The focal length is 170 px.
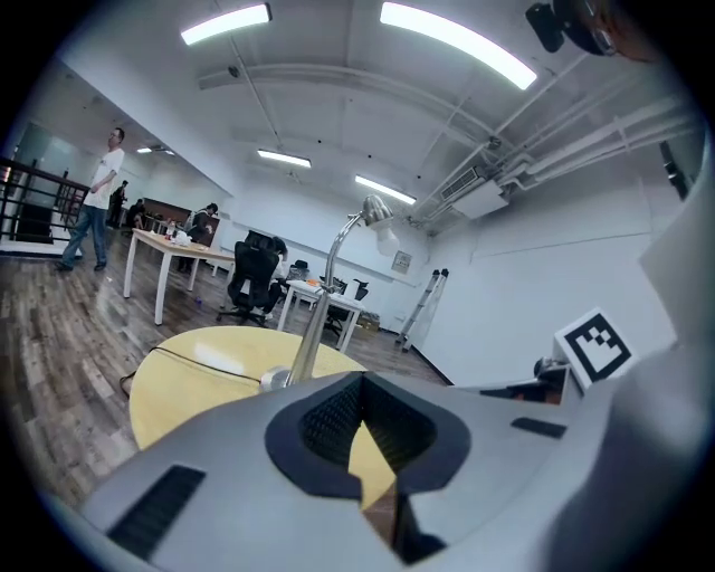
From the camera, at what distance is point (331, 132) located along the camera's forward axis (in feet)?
8.201

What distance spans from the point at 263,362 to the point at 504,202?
318.3cm

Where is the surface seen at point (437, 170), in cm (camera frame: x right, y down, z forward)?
(144.1, -218.2, 260.2)

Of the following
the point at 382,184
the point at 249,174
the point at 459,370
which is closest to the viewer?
the point at 459,370

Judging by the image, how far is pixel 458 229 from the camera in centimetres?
341.4

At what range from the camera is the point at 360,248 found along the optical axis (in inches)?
172.47

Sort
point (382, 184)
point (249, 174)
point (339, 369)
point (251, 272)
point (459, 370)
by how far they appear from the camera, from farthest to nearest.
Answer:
point (249, 174) > point (382, 184) > point (459, 370) > point (251, 272) > point (339, 369)

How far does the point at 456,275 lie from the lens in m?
3.038

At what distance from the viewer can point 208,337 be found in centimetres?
37.7

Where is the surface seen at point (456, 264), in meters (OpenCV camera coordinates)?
(1.971, -0.475, 3.154)

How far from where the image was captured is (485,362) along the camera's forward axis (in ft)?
5.861

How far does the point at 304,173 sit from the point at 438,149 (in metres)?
3.330

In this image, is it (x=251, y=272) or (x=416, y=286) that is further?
(x=416, y=286)

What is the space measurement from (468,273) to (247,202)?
19.161 ft

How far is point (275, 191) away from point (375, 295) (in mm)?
4123

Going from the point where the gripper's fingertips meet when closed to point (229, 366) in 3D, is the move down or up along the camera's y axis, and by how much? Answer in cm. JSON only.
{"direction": "down", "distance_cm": 13.5}

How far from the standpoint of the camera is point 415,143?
7.370ft

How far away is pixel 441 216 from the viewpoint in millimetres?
3601

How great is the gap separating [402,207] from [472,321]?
308.6 centimetres

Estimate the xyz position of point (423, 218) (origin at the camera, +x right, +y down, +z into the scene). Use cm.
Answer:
(161.1, -173.9, 391.2)

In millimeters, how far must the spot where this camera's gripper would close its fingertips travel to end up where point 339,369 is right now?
461

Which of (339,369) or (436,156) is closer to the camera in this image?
(339,369)

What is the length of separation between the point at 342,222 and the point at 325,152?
1780 millimetres

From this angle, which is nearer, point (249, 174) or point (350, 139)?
point (350, 139)

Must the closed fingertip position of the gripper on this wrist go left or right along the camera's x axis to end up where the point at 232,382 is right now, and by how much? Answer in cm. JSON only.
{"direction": "left", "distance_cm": 27.5}

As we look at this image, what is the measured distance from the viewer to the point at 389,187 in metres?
2.803

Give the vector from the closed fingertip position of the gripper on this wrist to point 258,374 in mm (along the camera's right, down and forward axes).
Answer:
(-251, 157, 233)
